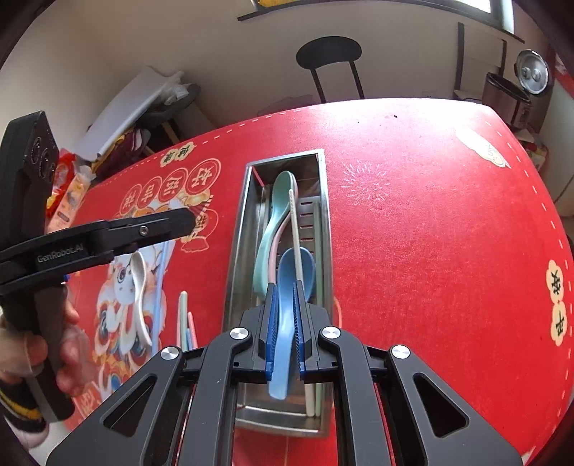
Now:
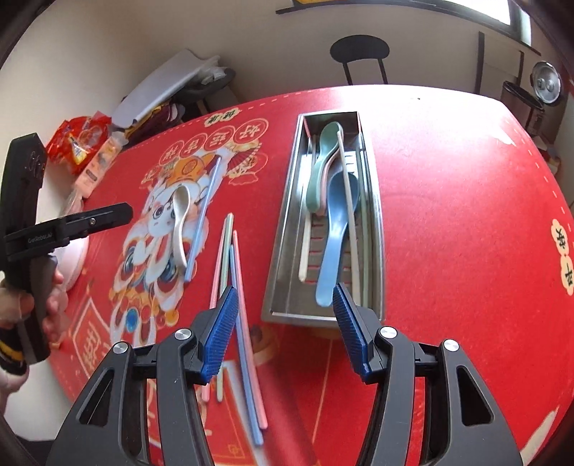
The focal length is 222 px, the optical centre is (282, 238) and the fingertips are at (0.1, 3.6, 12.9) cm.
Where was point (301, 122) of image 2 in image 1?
[249, 173]
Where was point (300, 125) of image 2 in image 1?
[248, 178]
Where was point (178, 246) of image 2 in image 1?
[140, 323]
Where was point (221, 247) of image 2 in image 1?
[179, 329]
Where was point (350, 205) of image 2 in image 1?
[301, 291]
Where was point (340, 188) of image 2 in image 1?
[291, 268]
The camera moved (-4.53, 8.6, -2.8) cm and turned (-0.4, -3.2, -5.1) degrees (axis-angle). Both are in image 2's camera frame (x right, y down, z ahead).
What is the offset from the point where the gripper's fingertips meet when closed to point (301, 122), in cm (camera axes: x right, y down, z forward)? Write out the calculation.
Match in image 1: (249, 173)
Lens distortion: too large to triangulate
Depth by eye ≈ 28.6 cm
Right of the camera ≈ 2.6 cm
Down from the camera ≈ -16.6 cm
Offset = (right, down, depth) − fingertips = (2.6, -16.6, 28.6) − (0.1, 3.6, 12.9) = (2.5, -20.2, 15.7) cm
Would closing now pinch that exact spot? no
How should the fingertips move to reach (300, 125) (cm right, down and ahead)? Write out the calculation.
Match in image 1: (248, 178)
Lens distortion: too large to triangulate
Depth by eye ≈ 28.2 cm
Right of the camera ≈ 2.5 cm
Down from the camera ≈ -15.7 cm
Offset = (right, down, depth) − fingertips = (2.5, -15.7, 28.2) − (0.1, 3.6, 12.9) = (2.4, -19.3, 15.3) cm
Would closing now pinch that exact spot? no
